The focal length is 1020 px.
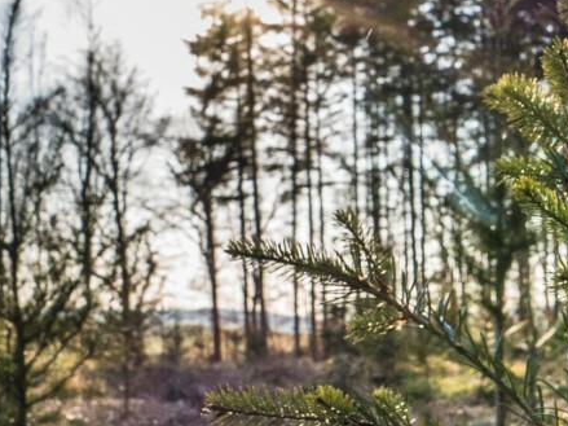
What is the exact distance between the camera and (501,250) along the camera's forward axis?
6081mm

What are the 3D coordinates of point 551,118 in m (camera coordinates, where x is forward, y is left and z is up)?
(1.85, -0.49, 0.17)

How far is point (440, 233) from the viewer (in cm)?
688

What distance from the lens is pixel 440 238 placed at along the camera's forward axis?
6.84 meters

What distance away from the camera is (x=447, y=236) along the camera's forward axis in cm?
672

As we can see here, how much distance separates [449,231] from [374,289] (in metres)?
4.90

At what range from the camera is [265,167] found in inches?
852

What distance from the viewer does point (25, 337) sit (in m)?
6.04

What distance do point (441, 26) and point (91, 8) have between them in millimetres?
6274

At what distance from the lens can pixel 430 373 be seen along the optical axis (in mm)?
12310

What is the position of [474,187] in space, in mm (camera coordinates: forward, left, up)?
(6174, -1166, 163)

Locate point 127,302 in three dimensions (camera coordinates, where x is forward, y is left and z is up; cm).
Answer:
(1425, 216, -122)

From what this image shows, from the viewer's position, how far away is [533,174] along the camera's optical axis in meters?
1.82

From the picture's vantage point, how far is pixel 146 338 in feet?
59.9

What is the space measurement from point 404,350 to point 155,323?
7.40 meters

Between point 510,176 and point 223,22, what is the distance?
18.4 m
